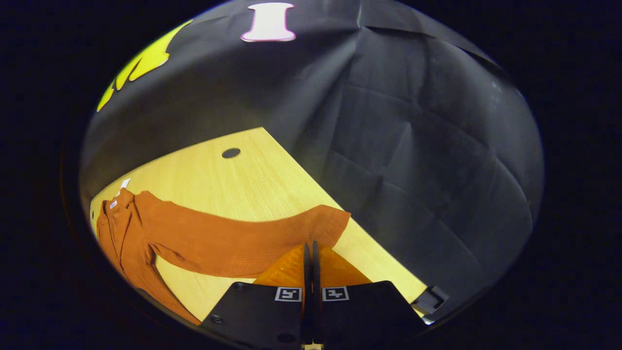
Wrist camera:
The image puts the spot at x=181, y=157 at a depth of 35.3 cm.
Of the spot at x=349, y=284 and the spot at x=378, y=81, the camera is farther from the spot at x=378, y=81.
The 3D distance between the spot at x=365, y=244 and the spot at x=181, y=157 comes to 54.1 cm.
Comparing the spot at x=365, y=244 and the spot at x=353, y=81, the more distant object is the spot at x=353, y=81.
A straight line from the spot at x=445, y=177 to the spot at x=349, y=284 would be 59.0 cm long.
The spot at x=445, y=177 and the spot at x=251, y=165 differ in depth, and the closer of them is the spot at x=251, y=165.
